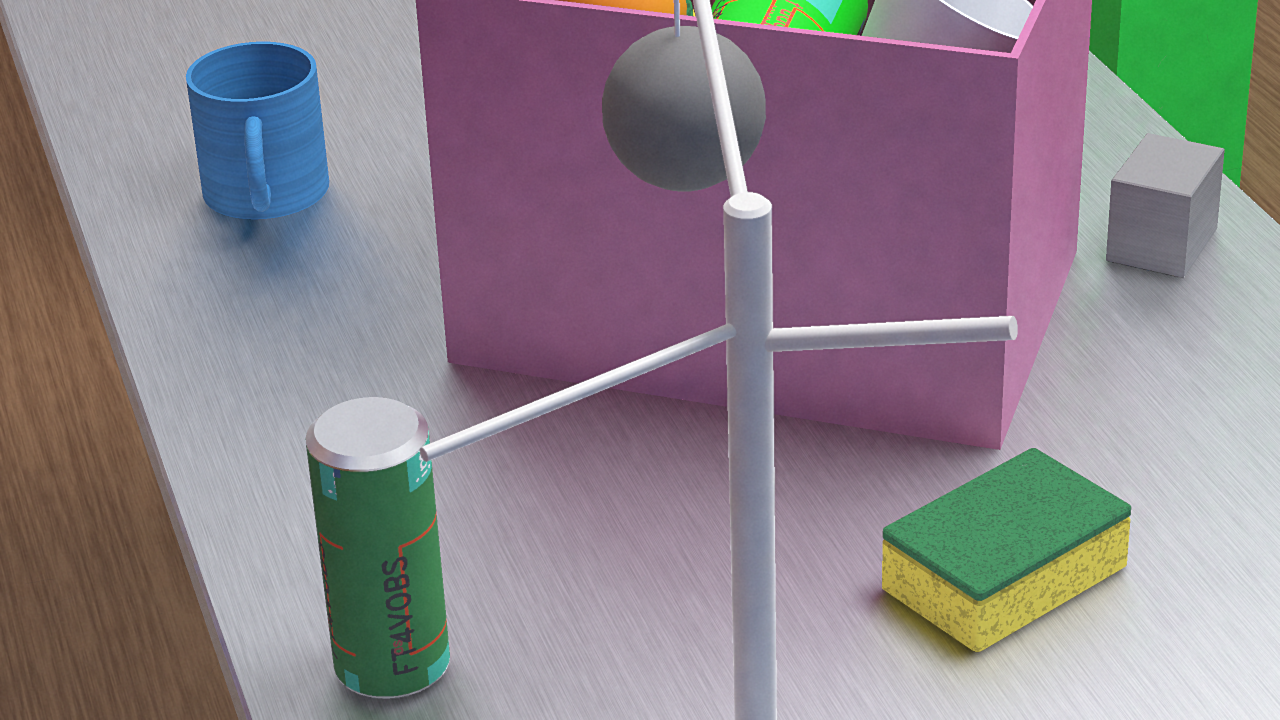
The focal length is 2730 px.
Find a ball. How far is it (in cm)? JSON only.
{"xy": [679, 109], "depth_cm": 107.5}
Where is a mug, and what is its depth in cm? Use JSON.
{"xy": [258, 135], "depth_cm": 154.2}
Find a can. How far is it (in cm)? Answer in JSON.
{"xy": [379, 547], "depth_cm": 117.8}
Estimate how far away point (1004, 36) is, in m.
1.332
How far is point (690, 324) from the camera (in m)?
1.395
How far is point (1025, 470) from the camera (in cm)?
129.8
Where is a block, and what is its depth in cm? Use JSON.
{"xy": [1164, 205], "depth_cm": 148.6}
